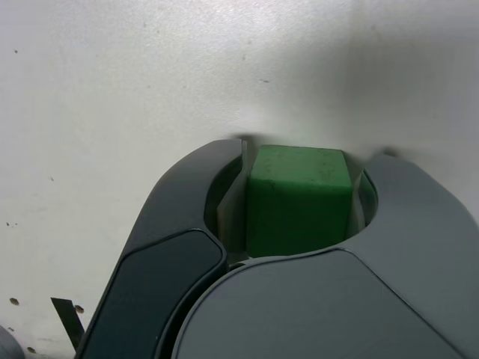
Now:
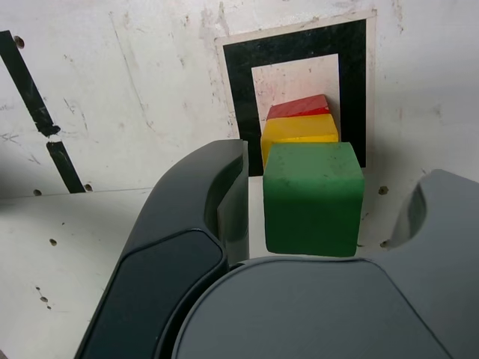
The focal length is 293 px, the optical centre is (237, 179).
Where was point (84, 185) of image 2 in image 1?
out of view
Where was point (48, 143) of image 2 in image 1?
out of view
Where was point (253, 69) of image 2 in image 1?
out of view
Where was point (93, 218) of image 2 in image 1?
out of view
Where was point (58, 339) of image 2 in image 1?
out of view
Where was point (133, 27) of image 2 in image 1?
hidden
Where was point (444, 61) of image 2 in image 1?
out of view
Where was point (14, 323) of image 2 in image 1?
out of view
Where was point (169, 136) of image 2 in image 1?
out of view
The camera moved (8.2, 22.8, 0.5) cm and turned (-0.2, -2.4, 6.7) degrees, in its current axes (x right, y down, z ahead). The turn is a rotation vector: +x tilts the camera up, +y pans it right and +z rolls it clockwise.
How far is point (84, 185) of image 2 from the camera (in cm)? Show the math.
Match in image 1: out of view, so can't triangulate
Depth by eye ≈ 29.2 cm
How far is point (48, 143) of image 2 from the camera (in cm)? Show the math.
Match in image 1: out of view, so can't triangulate
Depth by eye ≈ 27.7 cm
